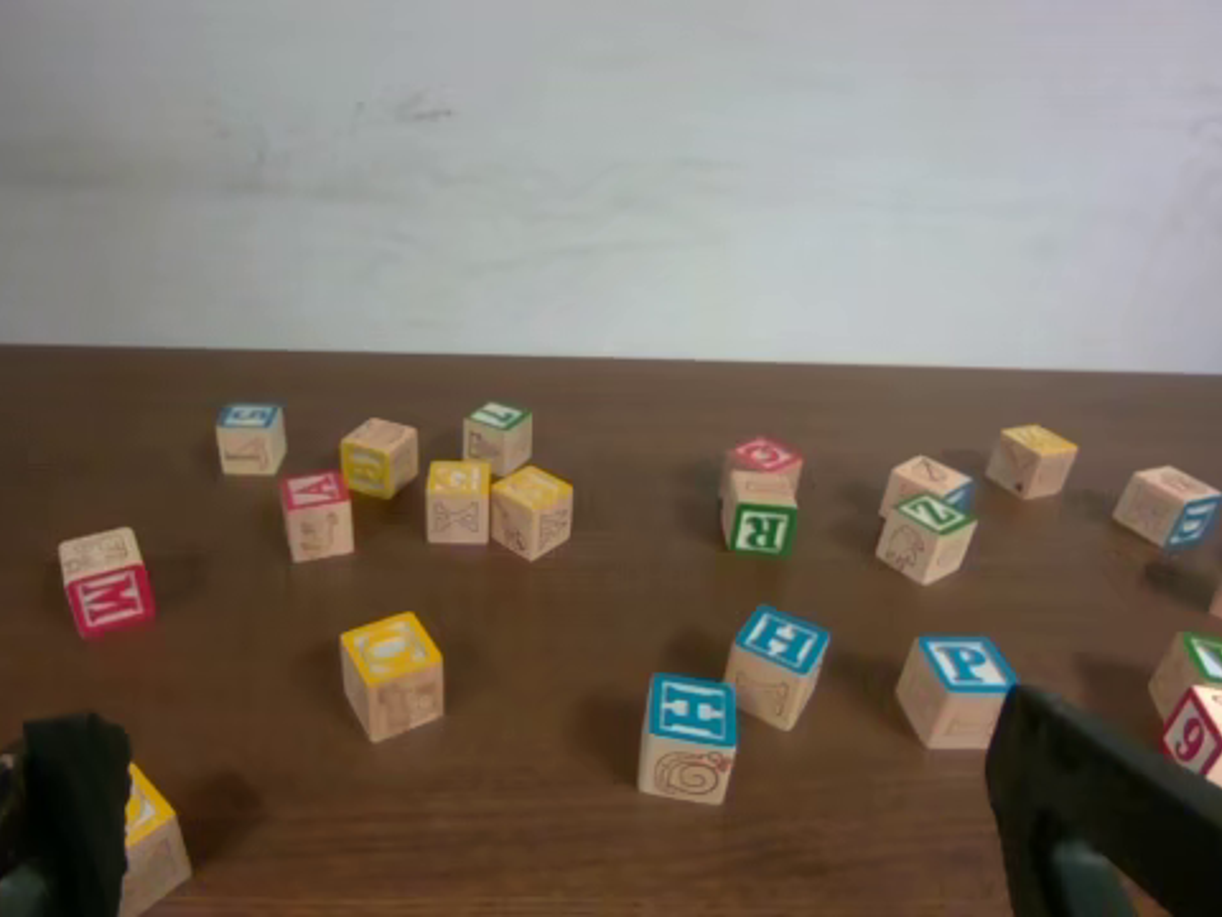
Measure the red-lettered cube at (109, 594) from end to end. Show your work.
Actual size ~ 4.0 cm
Opposite edges: (93, 536), (119, 627)
Size in pixels = sqrt((119 - 93)**2 + (627 - 536)**2) = 95 px
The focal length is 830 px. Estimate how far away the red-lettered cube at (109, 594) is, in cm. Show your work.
Distance = focal length * actual size / size in pixels = 830 * 4.0 / 95 = 34.9 cm
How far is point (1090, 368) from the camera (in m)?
0.65
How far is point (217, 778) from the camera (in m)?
0.29
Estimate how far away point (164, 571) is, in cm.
38.7
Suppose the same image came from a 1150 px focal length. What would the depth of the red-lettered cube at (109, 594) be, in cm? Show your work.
Distance = focal length * actual size / size in pixels = 1150 * 4.0 / 95 = 48.4 cm
